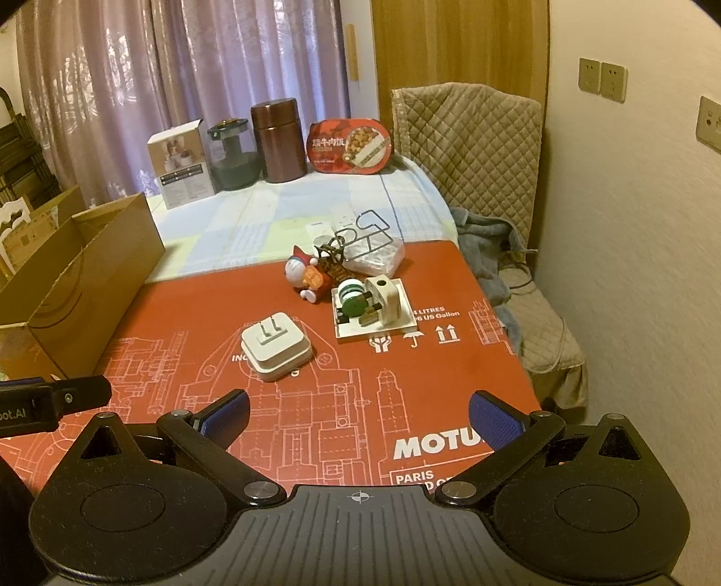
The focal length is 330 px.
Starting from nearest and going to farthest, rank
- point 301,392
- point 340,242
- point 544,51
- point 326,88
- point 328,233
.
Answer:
point 301,392 → point 340,242 → point 328,233 → point 544,51 → point 326,88

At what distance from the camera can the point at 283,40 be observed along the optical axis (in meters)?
1.124

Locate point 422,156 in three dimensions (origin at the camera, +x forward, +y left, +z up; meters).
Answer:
(0.771, -0.156, 0.387)

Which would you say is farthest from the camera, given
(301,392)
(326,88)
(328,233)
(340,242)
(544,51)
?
(326,88)

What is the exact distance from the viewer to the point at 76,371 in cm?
31.5

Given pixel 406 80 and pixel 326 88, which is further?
pixel 326 88

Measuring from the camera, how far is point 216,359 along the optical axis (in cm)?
36.2

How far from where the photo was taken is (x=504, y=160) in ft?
2.576

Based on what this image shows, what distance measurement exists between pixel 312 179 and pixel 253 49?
41.79 inches

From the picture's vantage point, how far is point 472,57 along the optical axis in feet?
2.135

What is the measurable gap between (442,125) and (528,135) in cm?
25.3

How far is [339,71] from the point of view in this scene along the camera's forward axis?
4.185 ft

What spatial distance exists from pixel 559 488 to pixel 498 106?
0.915 meters

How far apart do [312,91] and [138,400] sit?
1563 millimetres

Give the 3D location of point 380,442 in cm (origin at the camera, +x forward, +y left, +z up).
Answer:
(27.7, -1.7, -11.3)

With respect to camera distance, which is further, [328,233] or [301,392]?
[328,233]

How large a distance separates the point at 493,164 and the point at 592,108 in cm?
33.1

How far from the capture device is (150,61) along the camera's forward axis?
1046mm

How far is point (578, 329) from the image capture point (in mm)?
844

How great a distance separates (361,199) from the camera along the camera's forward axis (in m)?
0.630

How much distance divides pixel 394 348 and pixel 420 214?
30.5 cm

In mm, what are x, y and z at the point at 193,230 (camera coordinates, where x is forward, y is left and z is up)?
(613, 337, 166)
